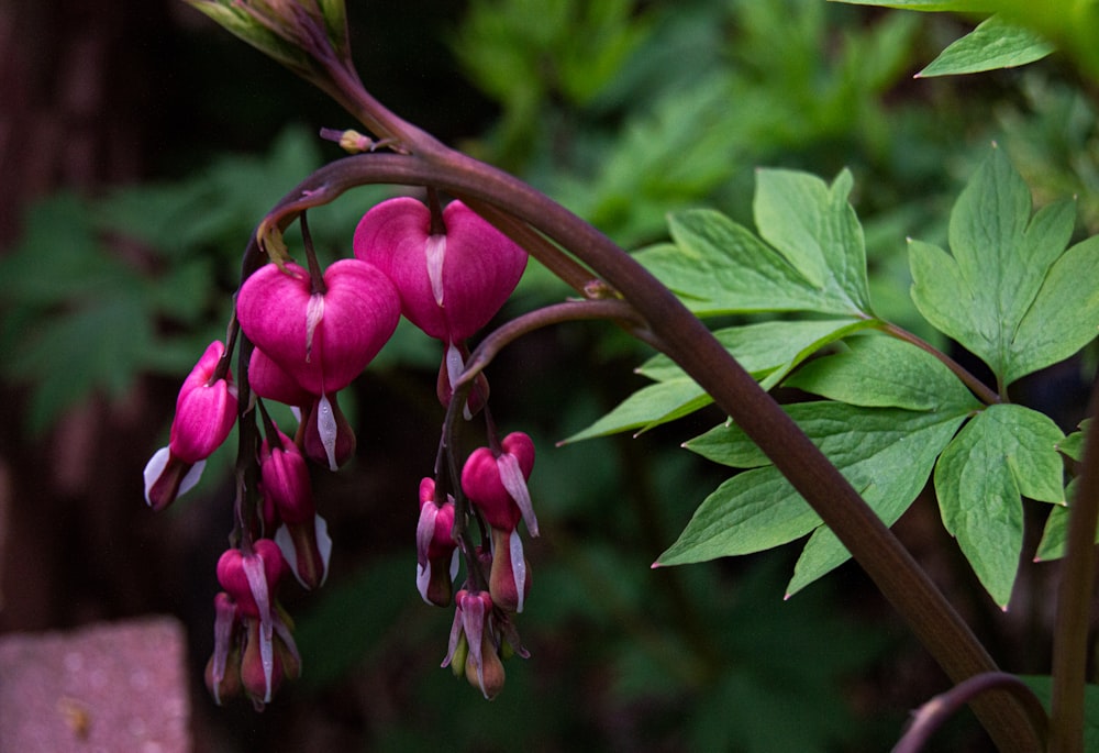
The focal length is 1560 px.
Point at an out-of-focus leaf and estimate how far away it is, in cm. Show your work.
Position in the image: (989, 50)
Endpoints: (917, 74), (1044, 40)
Apparent span = √((1044 − 917)² + (74 − 40)²) = 131 px
Physical span ≈ 2.1 cm
Distance from the camera = focal length × physical span / apparent span = 1560 × 2.1 / 131 = 25.0 cm
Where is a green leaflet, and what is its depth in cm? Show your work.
Position in the image: (780, 510)
Endpoints: (657, 561), (963, 418)
Apparent span = √((963 − 657)² + (561 − 418)²) = 338 px
Physical span ≈ 5.6 cm
Distance from the camera = focal length × physical span / apparent span = 1560 × 5.6 / 338 = 25.8 cm
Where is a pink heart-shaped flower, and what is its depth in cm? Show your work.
Position in the image: (442, 265)
Endpoints: (363, 219), (506, 300)
Apparent span = √((506 − 363)² + (300 − 219)²) = 164 px
Physical span ≈ 2.6 cm
Distance from the camera = focal length × physical span / apparent span = 1560 × 2.6 / 164 = 24.7 cm
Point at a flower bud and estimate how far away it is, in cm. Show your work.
Position in the image: (193, 429)
Endpoints: (158, 508), (224, 345)
Apparent span = √((224 − 158)² + (508 − 345)²) = 176 px
Physical span ≈ 2.7 cm
Distance from the camera = focal length × physical span / apparent span = 1560 × 2.7 / 176 = 23.9 cm
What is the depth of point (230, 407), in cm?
24.3
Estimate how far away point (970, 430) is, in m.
0.259
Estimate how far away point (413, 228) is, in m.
0.245
